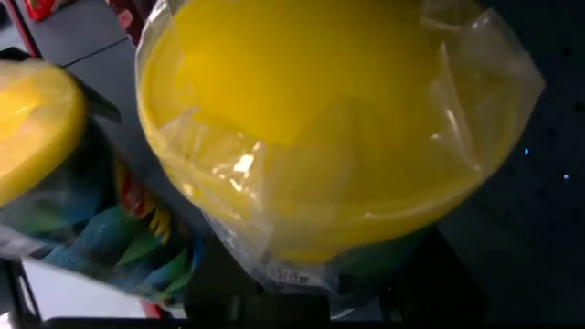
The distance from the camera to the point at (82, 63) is 44.5 centimetres.
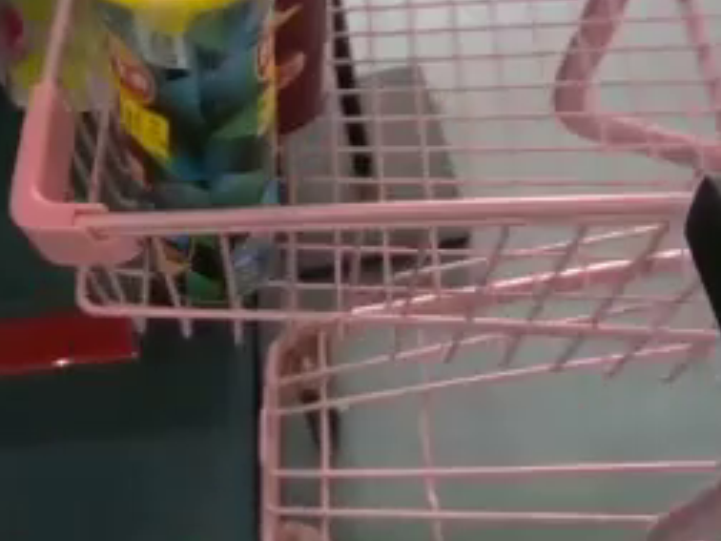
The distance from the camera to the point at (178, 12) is 29.1 centimetres.
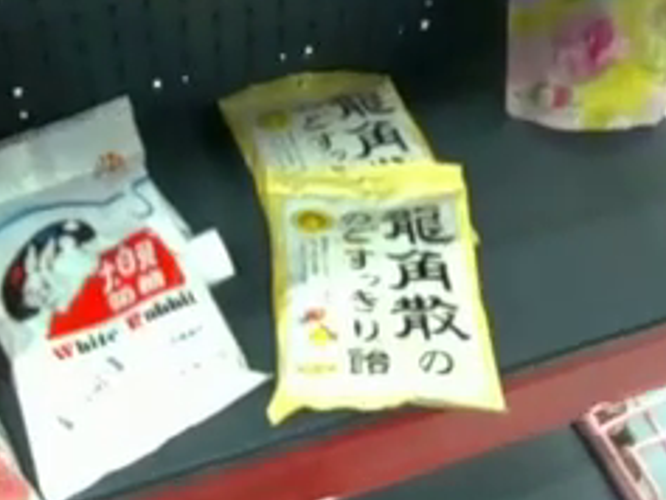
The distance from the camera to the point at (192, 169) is 64.0 centimetres.
